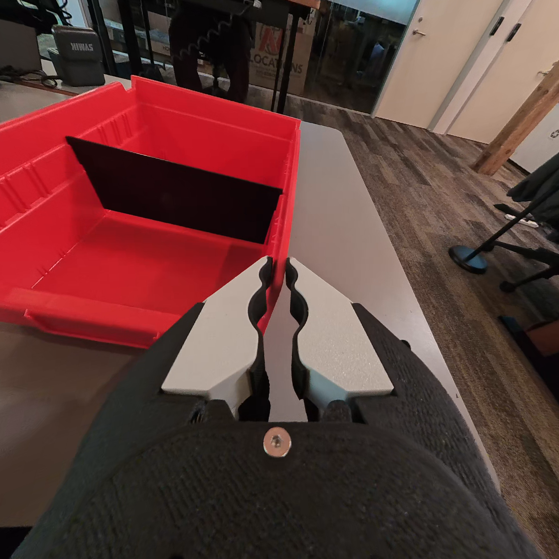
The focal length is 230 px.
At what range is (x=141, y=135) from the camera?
0.302 m

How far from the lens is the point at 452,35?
282.3cm

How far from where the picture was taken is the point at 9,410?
0.481ft

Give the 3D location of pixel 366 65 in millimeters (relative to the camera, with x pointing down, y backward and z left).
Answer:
(-2836, -3102, -1146)

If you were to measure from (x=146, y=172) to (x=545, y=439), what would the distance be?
148.8 cm

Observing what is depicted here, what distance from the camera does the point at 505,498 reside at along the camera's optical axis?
2.424 feet

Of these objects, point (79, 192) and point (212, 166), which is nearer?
point (79, 192)

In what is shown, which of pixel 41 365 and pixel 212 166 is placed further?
pixel 212 166

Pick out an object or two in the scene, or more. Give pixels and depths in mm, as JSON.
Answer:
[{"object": "empty red bin", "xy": [181, 127], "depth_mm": 308}, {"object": "bright metal screw", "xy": [277, 441], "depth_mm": 52}]

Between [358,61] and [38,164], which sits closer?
[38,164]

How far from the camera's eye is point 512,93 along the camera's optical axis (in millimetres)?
3244

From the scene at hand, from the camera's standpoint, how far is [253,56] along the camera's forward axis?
3.001 metres

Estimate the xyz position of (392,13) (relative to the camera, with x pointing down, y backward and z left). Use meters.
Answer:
(-3.089, -2.727, -1.315)

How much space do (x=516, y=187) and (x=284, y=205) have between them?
6.351ft

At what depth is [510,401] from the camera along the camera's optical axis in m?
0.958

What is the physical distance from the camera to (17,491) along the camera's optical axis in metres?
0.126

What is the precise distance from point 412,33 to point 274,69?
1.699 m

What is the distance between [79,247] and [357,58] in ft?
13.743
